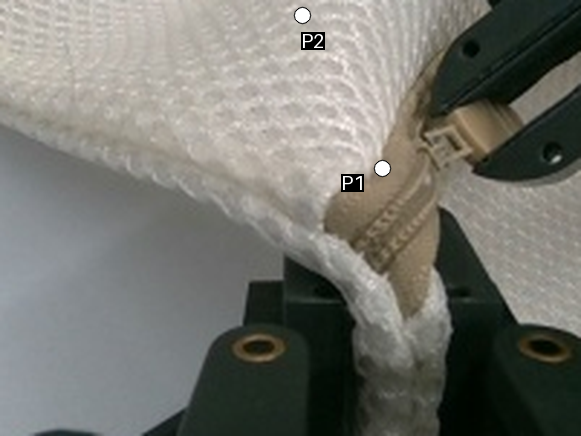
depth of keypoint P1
79 mm
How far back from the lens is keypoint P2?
100 mm
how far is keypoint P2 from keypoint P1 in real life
34 mm
